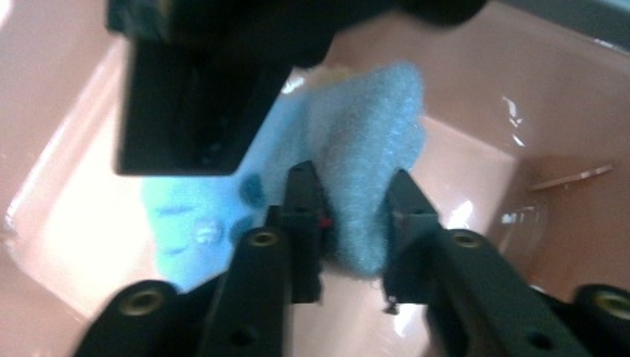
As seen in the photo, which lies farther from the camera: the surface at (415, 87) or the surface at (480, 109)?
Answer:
the surface at (480, 109)
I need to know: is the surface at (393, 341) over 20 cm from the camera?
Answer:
no
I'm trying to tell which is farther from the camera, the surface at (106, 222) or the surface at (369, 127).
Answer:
the surface at (106, 222)
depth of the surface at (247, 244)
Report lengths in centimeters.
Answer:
roughly 7 cm
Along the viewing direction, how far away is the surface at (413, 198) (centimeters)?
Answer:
roughly 8 cm
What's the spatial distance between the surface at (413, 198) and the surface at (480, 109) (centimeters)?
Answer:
roughly 8 cm
